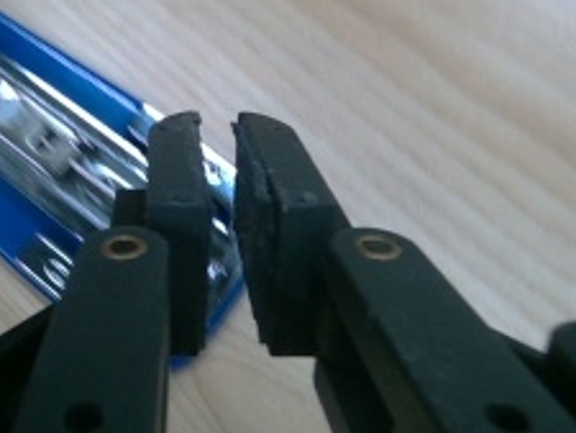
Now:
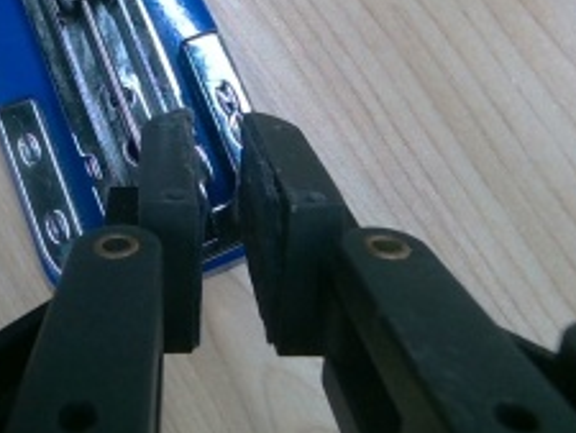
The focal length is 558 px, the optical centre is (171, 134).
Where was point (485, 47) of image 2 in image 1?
[271, 14]
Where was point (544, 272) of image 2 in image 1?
[361, 177]
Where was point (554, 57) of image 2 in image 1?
[329, 7]
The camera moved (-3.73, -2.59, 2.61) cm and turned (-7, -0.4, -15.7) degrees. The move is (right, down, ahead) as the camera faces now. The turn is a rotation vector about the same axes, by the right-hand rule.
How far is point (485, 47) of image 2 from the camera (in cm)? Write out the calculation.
Match in image 1: (271, 14)
Lens distortion: small
Without the rotation = (271, 14) rotated by (7, 0.4, 15.7) degrees = (317, -25)
Disparity in x = 317 - 485 = -168 px
Pixels from centre = 317 - 171 = 146 px
Depth = (focal length * move right - pixels from centre * move ahead) / disparity = (558 * (-3.73) - 146 * 2.61) / (-168) = (-2081.34 - 381.06) / (-168) = -2462.4 / (-168) = 14.7 cm
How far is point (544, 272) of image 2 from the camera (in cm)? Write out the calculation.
Match in image 1: (361, 177)
Lens distortion: small
Without the rotation = (361, 177) rotated by (7, 0.4, 15.7) degrees = (354, 160)
Disparity in x = 354 - 544 = -190 px
Pixels from centre = 354 - 171 = 183 px
Depth = (focal length * move right - pixels from centre * move ahead) / disparity = (558 * (-3.73) - 183 * 2.61) / (-190) = (-2081.34 - 477.63) / (-190) = -2558.97 / (-190) = 13.5 cm
